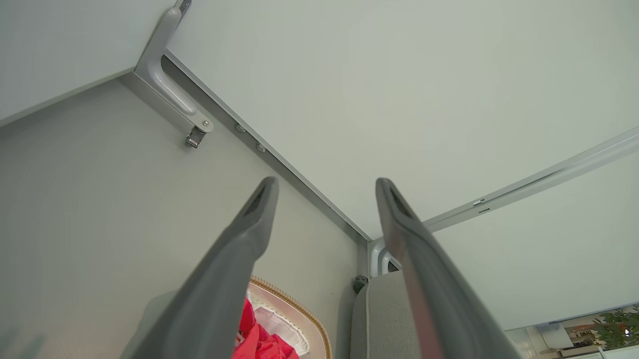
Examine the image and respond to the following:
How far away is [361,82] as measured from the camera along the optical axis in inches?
23.84

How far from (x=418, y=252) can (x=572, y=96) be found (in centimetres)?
77.7

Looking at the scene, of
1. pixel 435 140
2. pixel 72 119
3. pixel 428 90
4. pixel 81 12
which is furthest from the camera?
pixel 435 140

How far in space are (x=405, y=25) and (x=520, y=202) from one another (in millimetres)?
662

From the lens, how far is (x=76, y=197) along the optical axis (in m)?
0.40

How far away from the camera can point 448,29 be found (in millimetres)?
512

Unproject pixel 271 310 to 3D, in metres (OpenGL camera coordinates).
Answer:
(-0.094, -0.272, -0.465)

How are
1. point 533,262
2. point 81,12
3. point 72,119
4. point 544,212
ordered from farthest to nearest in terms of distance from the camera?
point 533,262, point 544,212, point 72,119, point 81,12

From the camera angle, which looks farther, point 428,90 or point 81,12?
point 428,90

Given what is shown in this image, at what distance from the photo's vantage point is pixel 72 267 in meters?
0.36

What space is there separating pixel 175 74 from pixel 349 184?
24.21 inches

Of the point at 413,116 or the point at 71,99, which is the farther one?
the point at 413,116

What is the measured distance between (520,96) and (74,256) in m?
0.95

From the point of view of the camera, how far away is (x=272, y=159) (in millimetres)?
858

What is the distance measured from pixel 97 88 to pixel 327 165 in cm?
60.1

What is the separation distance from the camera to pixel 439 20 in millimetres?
505

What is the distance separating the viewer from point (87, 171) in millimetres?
432

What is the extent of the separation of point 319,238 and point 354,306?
0.23 meters

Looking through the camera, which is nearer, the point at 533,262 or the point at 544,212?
the point at 544,212

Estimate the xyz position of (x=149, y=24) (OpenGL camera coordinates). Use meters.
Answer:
(-0.319, 0.272, -0.437)

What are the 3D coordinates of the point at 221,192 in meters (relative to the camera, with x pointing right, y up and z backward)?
(-0.258, -0.058, -0.635)

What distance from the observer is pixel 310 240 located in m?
0.80

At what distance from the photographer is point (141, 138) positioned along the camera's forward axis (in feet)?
1.77
